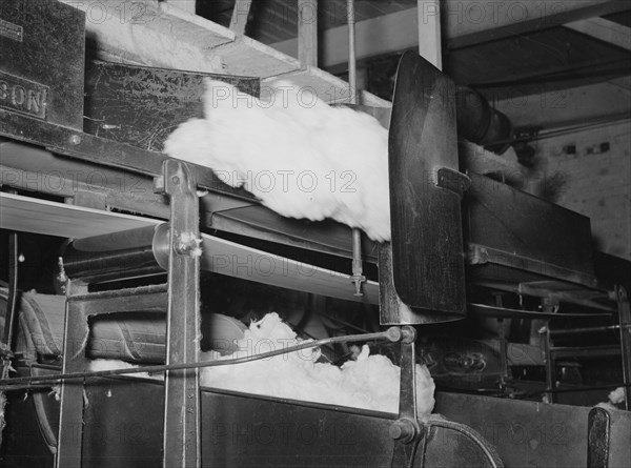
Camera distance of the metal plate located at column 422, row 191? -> 10.0ft
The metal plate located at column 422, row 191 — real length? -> 2.4ft
